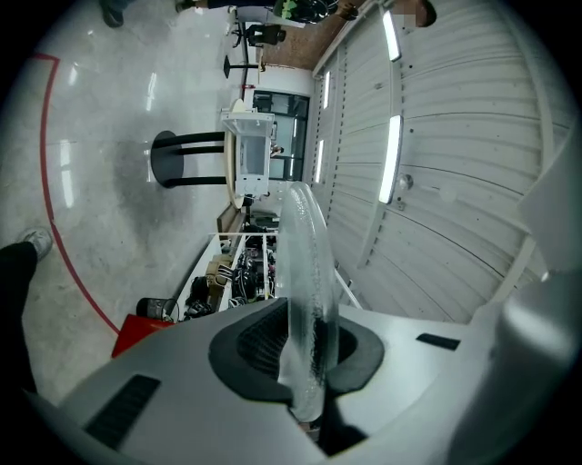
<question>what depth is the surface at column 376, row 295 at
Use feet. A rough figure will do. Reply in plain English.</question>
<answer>Depth: 8 feet.</answer>
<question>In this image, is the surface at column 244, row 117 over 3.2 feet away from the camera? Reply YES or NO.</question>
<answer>NO.</answer>
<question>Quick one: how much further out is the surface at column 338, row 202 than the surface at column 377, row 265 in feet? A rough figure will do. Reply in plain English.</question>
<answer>That's about 5 feet.</answer>
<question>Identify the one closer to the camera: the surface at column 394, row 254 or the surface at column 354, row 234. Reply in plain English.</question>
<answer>The surface at column 394, row 254 is closer to the camera.</answer>
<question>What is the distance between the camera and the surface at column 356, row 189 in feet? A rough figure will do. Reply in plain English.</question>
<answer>Roughly 10 feet.</answer>
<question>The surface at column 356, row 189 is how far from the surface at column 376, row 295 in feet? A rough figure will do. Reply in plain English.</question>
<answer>That's roughly 8 feet.</answer>
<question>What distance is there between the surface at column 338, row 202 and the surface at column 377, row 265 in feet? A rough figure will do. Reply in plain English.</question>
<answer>approx 7 feet</answer>
